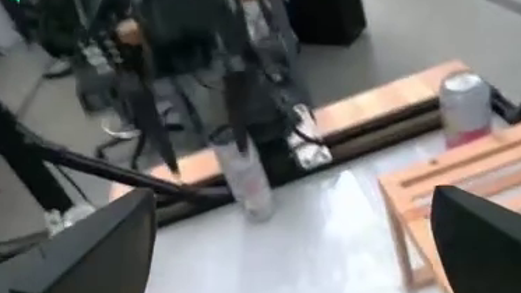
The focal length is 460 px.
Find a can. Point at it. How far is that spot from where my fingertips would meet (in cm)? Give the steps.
Where the fingertips would meet: at (297, 212), depth ≈ 10.9 cm
Can: at (467, 113), depth ≈ 57.3 cm
Ahead = object depth - fingertip depth = 57.3 - 10.9 = 46.4 cm
Right of the fingertips ≈ 26.0 cm
Down from the fingertips ≈ -4.5 cm
Distance = sqrt(ahead^2 + right^2 + down^2) = sqrt(46.4^2 + 26.0^2 + (-4.5)^2) = 53.4 cm
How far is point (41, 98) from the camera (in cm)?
268.9
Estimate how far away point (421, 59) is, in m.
1.89
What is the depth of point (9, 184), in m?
2.33
